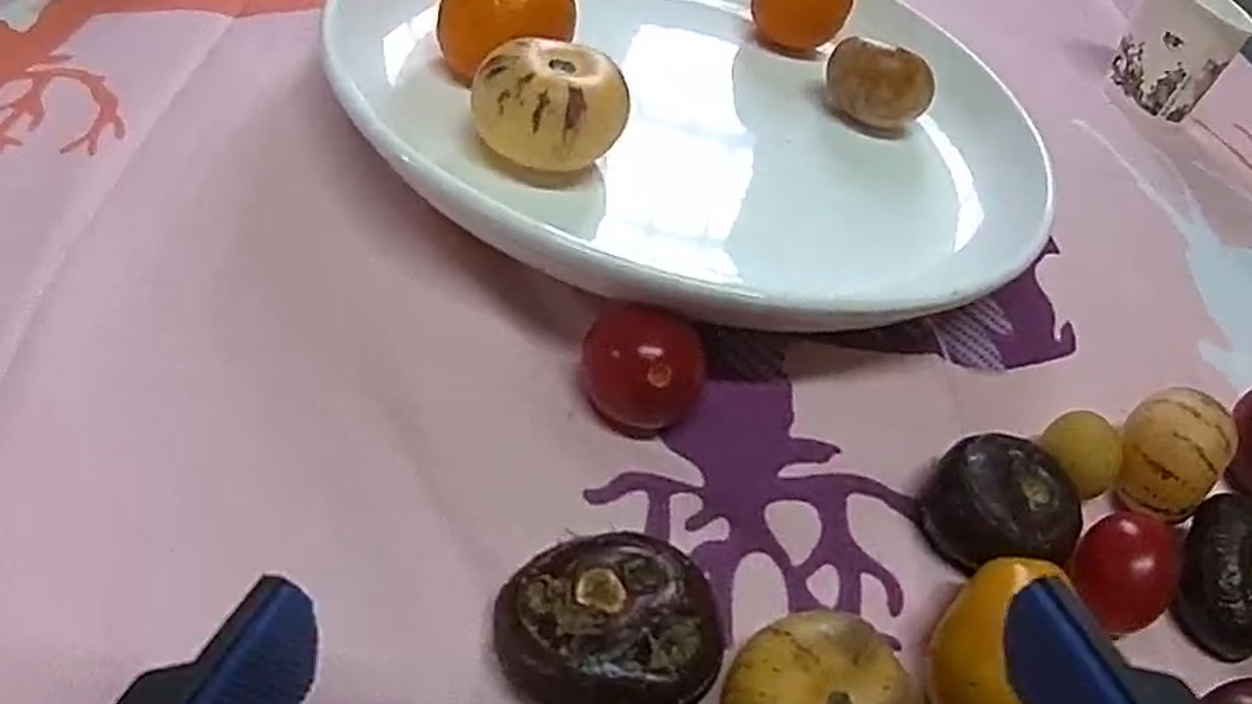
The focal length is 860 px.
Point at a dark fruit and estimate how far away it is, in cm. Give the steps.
Pixel: (605, 625)
Edges: (499, 658), (719, 614)
Apparent size = sqrt((719 - 499)^2 + (658 - 614)^2) = 224 px
Physical size ≈ 4.2 cm
Depth = focal length * physical size / apparent size = 860 * 4.2 / 224 = 16.1 cm
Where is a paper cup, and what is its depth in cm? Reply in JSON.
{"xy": [1185, 29], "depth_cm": 36.4}
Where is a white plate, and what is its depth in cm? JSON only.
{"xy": [737, 205], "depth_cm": 26.5}
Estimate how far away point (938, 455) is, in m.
0.219
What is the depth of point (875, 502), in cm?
20.5
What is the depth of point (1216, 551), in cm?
19.2
